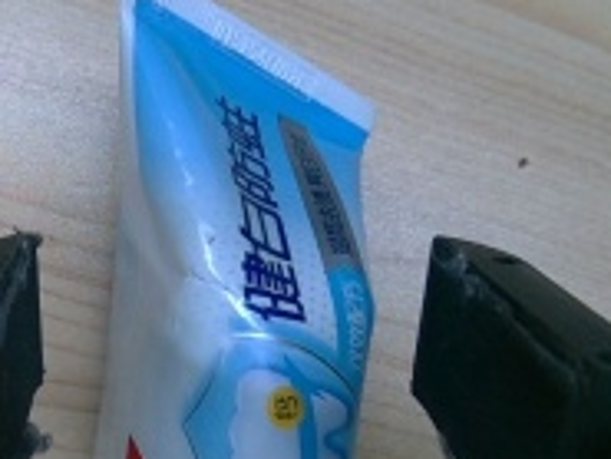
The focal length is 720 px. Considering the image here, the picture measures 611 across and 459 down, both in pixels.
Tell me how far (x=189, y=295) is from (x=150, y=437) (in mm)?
20

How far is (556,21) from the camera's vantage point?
165mm

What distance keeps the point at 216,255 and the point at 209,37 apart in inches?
1.57

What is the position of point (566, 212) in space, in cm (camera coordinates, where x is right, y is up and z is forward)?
(5.1, 0.3, 15.7)

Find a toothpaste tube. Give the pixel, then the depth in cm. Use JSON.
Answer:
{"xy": [239, 364], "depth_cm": 9.7}

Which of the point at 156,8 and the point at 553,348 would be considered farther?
the point at 156,8

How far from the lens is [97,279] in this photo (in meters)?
0.13

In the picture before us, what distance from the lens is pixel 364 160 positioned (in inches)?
5.85

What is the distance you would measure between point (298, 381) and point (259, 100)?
0.163 ft

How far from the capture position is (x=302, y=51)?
0.15m

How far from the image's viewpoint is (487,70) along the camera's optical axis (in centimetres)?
15.9

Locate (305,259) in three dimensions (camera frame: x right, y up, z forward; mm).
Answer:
(0, -4, 108)

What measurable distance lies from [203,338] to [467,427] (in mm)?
35

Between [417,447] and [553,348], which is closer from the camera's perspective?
[553,348]

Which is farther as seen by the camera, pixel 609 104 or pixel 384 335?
pixel 609 104

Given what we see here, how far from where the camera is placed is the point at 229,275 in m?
0.10

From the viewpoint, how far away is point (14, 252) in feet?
0.29

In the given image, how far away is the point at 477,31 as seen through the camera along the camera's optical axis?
16.1cm
